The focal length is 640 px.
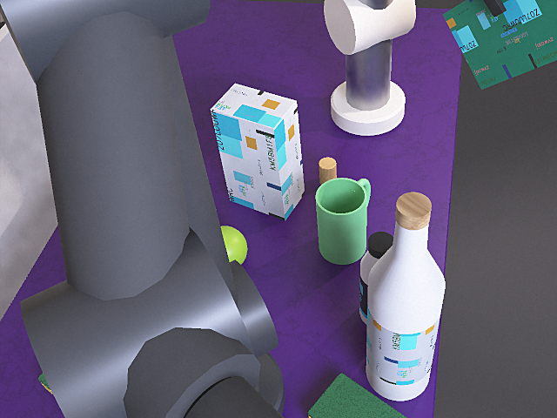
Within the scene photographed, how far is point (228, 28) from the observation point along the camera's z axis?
4.349 ft

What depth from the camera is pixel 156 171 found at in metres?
0.365

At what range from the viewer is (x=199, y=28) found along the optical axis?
133.6cm

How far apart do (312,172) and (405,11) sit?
278 mm

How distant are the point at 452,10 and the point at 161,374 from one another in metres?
0.539

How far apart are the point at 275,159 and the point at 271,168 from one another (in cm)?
2.1

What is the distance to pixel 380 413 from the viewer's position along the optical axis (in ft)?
2.358

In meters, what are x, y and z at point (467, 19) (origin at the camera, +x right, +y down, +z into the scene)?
(0.206, -0.206, 0.694)

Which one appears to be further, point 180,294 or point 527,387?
point 527,387

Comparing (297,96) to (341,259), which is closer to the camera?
(341,259)

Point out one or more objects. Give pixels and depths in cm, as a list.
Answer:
- cylinder (327, 170): 96.5 cm
- box (260, 150): 86.6 cm
- mug (342, 228): 83.4 cm
- bottle (404, 306): 61.1 cm

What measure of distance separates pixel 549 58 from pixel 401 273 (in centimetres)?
26.2

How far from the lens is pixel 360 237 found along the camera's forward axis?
2.830 feet

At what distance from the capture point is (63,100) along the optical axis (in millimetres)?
351

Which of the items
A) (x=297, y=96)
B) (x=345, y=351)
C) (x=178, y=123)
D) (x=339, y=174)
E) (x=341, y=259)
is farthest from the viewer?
(x=297, y=96)

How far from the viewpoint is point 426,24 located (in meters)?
1.269

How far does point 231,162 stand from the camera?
92.1 centimetres

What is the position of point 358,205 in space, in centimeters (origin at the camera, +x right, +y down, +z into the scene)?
(11.0, -0.4, 88.0)
